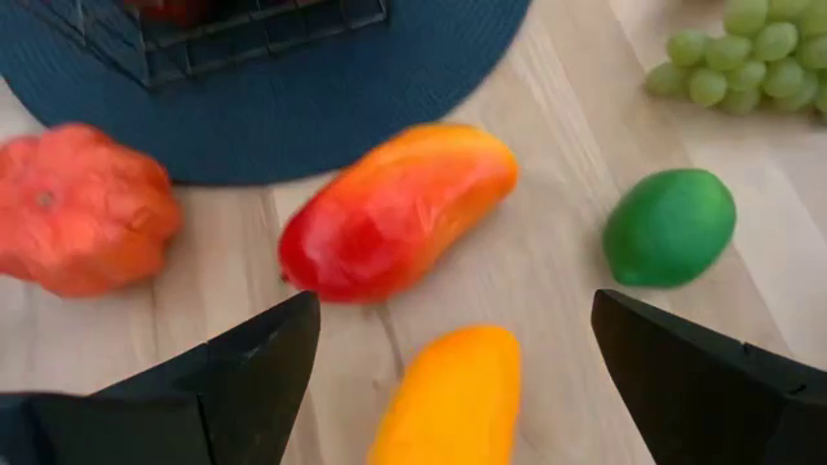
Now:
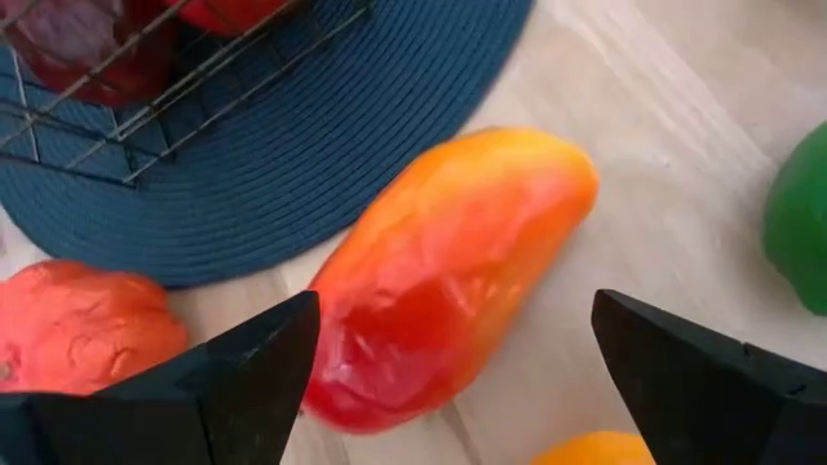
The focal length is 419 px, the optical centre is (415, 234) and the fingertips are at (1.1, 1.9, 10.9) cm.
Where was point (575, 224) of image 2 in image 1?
[499, 199]
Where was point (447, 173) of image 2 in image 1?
[427, 144]
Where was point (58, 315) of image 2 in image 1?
[101, 167]
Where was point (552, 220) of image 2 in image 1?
[486, 191]
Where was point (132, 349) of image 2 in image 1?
[151, 211]
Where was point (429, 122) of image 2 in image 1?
[415, 110]
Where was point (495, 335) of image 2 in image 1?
[433, 259]
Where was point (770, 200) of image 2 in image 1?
[613, 217]
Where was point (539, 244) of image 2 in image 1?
[475, 205]
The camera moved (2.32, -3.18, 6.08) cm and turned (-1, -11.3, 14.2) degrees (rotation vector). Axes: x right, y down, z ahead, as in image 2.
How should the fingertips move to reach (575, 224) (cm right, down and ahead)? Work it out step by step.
Same point in image 1: (499, 199)
Lens distortion: small
Without the rotation = (499, 199) rotated by (1, 11.3, -14.2) degrees = (576, 158)
Disparity in y = 158 - 224 = -66 px
Pixels from centre = 158 - 234 = -76 px
Depth = (focal length · move down - pixels from centre · move ahead) / disparity = (419 · (-3.18) - (-76) · 6.08) / (-66) = (-1332.42 - (-462.08)) / (-66) = -870.34 / (-66) = 13.2 cm
Right of the camera = (x - centre x) · depth / focal length = (575 - 415) · 13.2 / 419 = 5.0 cm
Down from the camera = (y - centre y) · depth / focal length = (224 - 234) · 13.2 / 419 = -0.3 cm
Offset = (right, down, depth) - fingertips = (5.0, -0.3, 13.2) - (1.1, 1.9, 10.9) = (3.9, -2.2, 2.3) cm
Between the fingers? no
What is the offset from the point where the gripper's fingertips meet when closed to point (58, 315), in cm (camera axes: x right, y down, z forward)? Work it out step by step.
Same point in image 1: (101, 167)
Lens distortion: small
Without the rotation = (101, 167) rotated by (1, 11.3, -14.2) degrees = (207, 228)
Disparity in x = 207 - 58 = 149 px
Pixels from centre = 207 - 415 = -208 px
Depth = (focal length · move right - pixels from centre · move ahead) / disparity = (419 · 2.32 - (-208) · 6.08) / 149 = (972.08 - (-1264.64)) / 149 = 2236.72 / 149 = 15.0 cm
Right of the camera ≈ -13.0 cm
Down from the camera ≈ 3.0 cm
Offset = (right, down, depth) - fingertips = (-13.0, 3.0, 15.0) - (1.1, 1.9, 10.9) = (-14.1, 1.1, 4.1) cm
Between the fingers? no
